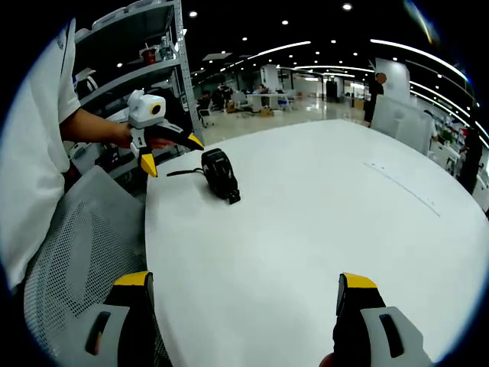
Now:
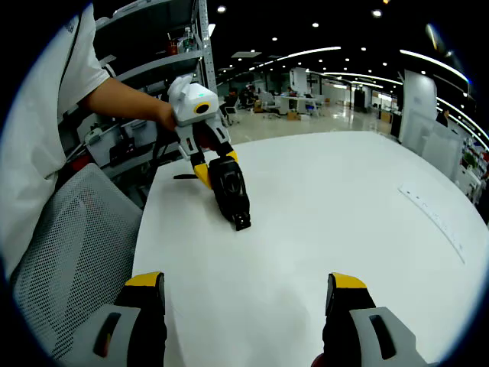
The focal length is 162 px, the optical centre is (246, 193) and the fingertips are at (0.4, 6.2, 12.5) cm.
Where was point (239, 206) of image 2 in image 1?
[229, 186]
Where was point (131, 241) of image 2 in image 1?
[139, 235]
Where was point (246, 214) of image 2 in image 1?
[236, 191]
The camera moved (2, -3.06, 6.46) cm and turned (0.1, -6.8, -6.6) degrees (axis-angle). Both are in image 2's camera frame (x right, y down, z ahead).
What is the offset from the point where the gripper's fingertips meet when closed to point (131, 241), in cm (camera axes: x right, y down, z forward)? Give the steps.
Same point in image 1: (139, 235)
Lens distortion: too large to triangulate
Depth by eye ~ 24.9 cm
Right of the camera ~ -22.7 cm
Down from the camera ~ 9.4 cm
Offset = (right, down, depth) - fingertips = (-22.7, 9.4, 24.9) - (0.4, 6.2, 12.5) = (-23.1, 3.2, 12.4) cm
Would closing now pinch that exact spot? no
